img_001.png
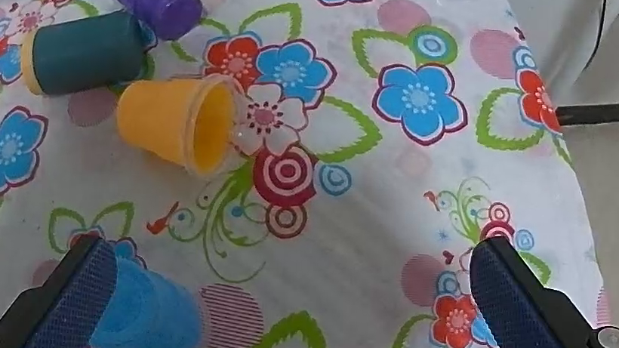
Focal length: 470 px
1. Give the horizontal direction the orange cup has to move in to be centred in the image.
Right.
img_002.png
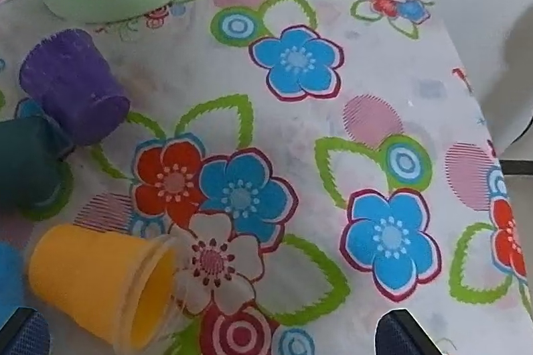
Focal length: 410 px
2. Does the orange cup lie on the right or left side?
Left.
